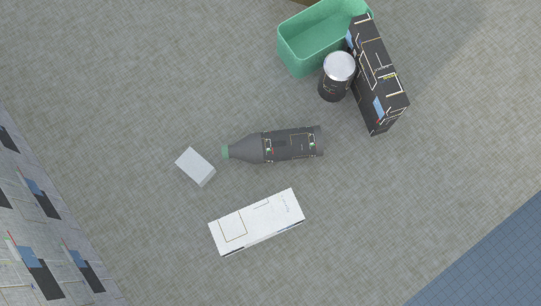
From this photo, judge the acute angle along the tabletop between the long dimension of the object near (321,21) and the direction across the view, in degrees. 32
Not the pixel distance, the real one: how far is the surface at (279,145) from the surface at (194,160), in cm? 18
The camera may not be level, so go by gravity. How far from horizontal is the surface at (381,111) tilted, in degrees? 90
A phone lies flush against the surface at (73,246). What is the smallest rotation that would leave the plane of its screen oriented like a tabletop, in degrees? 90
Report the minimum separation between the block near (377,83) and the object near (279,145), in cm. 11
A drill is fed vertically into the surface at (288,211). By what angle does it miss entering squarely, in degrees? 0
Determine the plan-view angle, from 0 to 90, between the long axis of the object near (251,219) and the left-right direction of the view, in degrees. 24
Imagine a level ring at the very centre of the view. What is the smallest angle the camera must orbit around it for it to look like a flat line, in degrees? 75
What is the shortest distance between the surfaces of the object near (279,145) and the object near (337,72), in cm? 7
